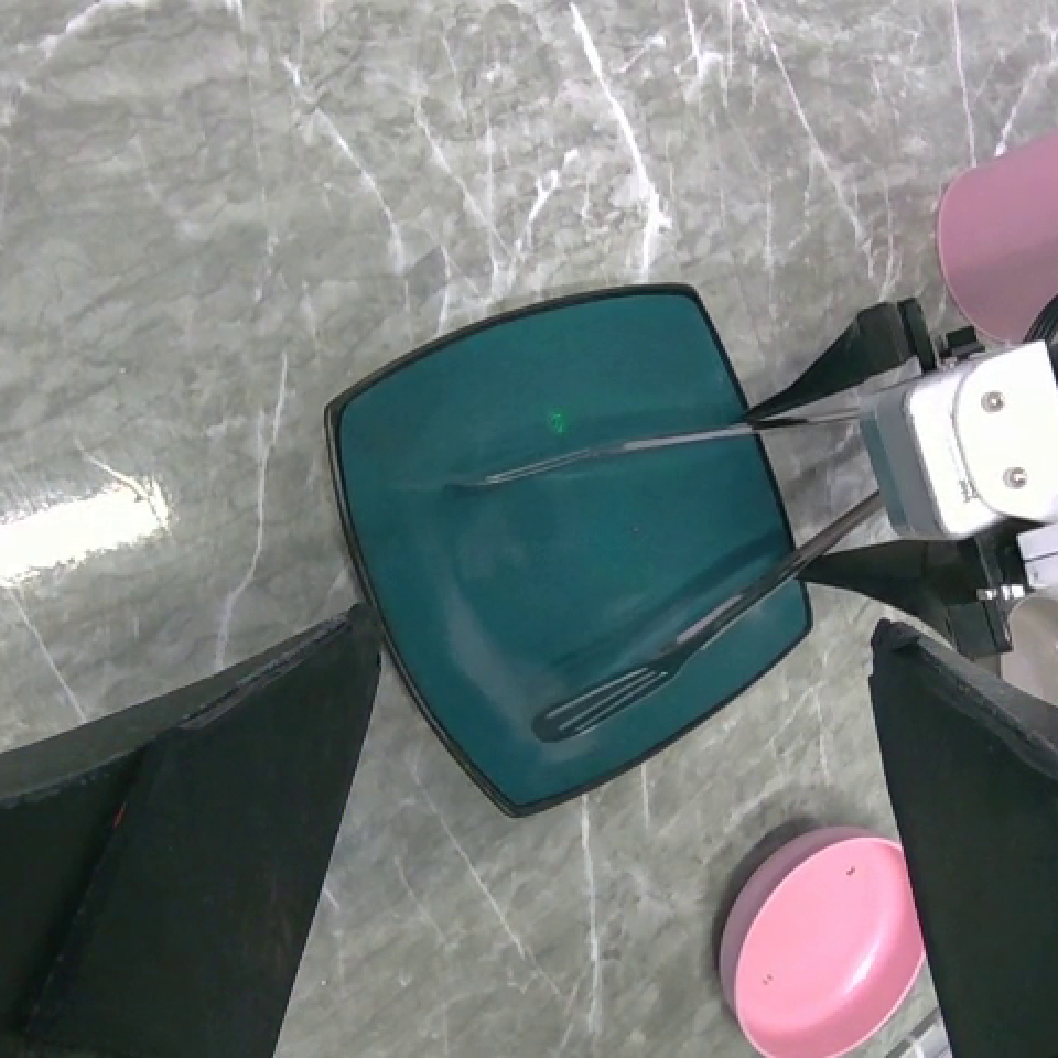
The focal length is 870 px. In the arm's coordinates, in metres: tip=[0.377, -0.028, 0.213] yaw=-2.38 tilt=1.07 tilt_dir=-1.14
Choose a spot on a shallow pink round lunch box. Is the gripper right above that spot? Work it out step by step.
Shallow pink round lunch box: pixel (823, 942)
Where the gripper would land: (369, 625)
Gap right in the image ≈ 0.221 m
Gap up in the image ≈ -0.153 m
Image right, in the arm's axes = (cos(yaw), sin(yaw)) = (cos(-2.38), sin(-2.38)) = (-0.724, -0.690)
Image up, in the arm's axes = (-sin(yaw), cos(yaw)) = (0.690, -0.724)
Move = gap right × image right + gap up × image up = 0.221 × (-0.724, -0.690) + (-0.153) × (0.690, -0.724) = (-0.266, -0.042) m
Goal = tip + move = (0.377, -0.028) + (-0.266, -0.042) = (0.111, -0.070) m
Distance to move = √((-0.266)² + (-0.042)²) = 0.269 m
Lined up (within 0.02 m)? 0.269 ≥ 0.02, so no
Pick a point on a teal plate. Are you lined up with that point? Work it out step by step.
Teal plate: pixel (519, 594)
Where the gripper would land: (369, 625)
Gap right in the image ≈ 0.053 m
Gap up in the image ≈ 0.013 m
Image right, in the arm's axes = (cos(yaw), sin(yaw)) = (cos(-2.38), sin(-2.38)) = (-0.724, -0.690)
Image up, in the arm's axes = (-sin(yaw), cos(yaw)) = (0.690, -0.724)
Move = gap right × image right + gap up × image up = 0.053 × (-0.724, -0.690) + 0.013 × (0.690, -0.724) = (-0.029, -0.046) m
Goal = tip + move = (0.377, -0.028) + (-0.029, -0.046) = (0.348, -0.074) m
Distance to move = √((-0.029)² + (-0.046)²) = 0.054 m
Lined up (within 0.02 m)? 0.054 ≥ 0.02, so no
